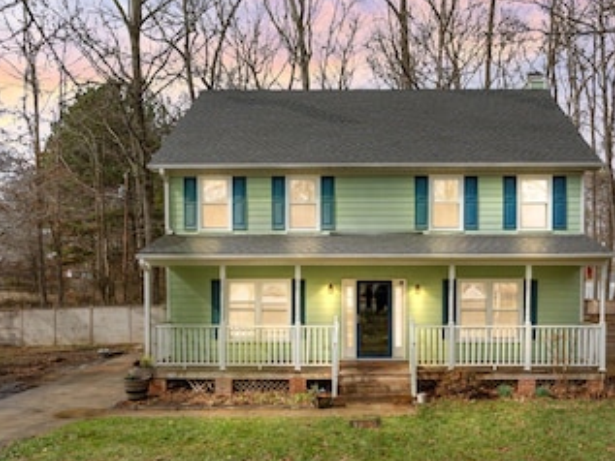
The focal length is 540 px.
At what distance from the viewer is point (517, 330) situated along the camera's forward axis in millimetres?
11432

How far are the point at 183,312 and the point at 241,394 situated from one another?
9.36 feet

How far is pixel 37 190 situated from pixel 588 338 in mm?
18320

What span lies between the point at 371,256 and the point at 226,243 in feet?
12.0

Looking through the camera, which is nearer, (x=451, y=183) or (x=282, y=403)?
(x=282, y=403)

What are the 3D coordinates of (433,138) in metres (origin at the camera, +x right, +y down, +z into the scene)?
(3.30, -2.32, 13.81)

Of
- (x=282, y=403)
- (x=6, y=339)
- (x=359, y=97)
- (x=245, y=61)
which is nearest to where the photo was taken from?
(x=282, y=403)

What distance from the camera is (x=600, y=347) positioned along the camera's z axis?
34.7 feet

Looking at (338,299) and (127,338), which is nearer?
(338,299)

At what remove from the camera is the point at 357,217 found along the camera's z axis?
43.8ft

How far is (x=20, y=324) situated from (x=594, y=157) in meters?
19.7

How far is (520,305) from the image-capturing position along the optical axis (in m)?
12.3

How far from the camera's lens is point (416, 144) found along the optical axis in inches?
535

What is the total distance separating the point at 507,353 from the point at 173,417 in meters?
6.96

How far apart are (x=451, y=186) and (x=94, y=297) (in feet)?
67.5

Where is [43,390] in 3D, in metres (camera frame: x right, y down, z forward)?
(-5.94, 3.72, 12.77)

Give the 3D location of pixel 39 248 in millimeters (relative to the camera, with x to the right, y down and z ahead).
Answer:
(-11676, 979, 25593)

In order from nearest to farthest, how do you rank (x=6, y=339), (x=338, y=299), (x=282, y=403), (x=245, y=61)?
(x=282, y=403) < (x=338, y=299) < (x=6, y=339) < (x=245, y=61)

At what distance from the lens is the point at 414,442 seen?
770 cm

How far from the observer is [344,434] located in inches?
325

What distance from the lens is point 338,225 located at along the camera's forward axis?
13.4m

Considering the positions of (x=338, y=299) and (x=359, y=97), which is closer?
(x=338, y=299)

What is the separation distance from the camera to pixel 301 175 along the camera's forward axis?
13.6 m
